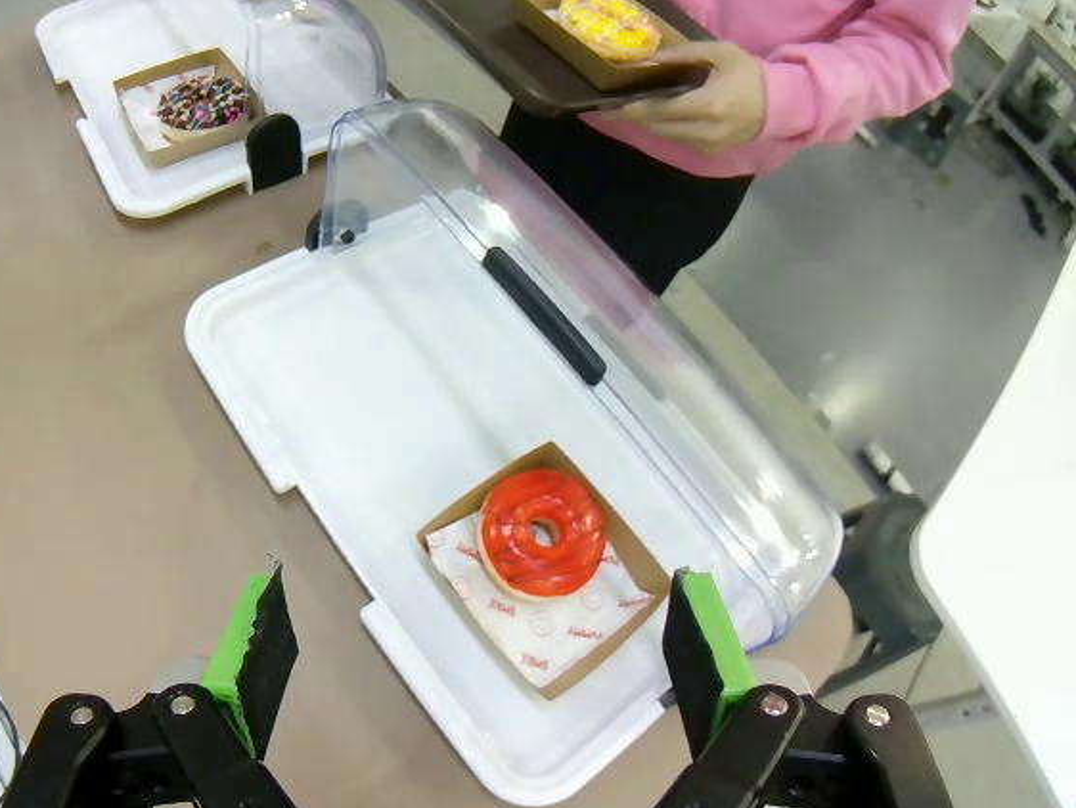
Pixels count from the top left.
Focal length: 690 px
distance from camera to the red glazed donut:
18.8in
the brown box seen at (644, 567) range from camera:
19.1in
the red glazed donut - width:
3.5in
